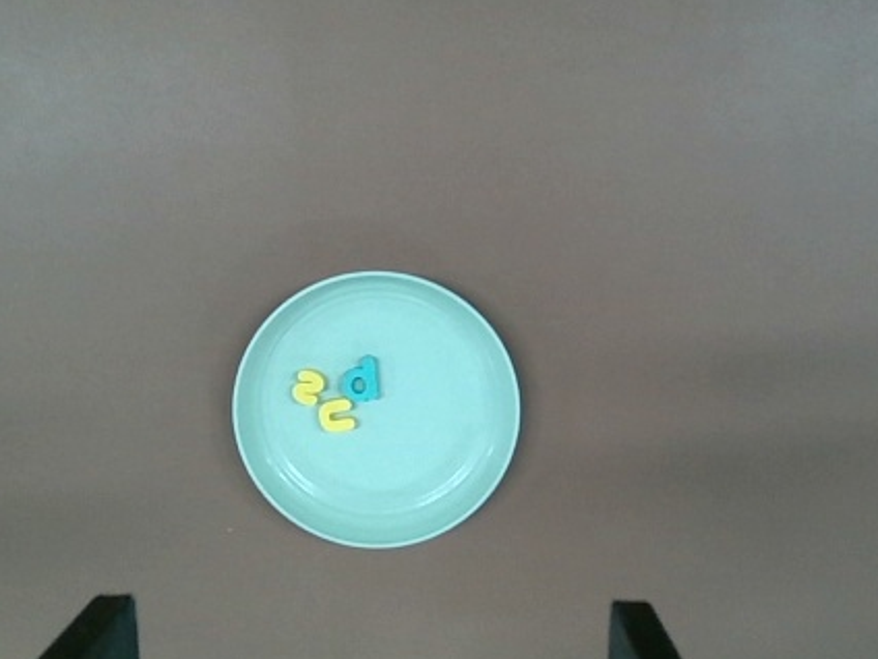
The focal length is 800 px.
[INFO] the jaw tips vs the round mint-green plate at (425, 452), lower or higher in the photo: lower
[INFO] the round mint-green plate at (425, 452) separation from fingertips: 42 cm
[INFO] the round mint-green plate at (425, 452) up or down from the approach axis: down
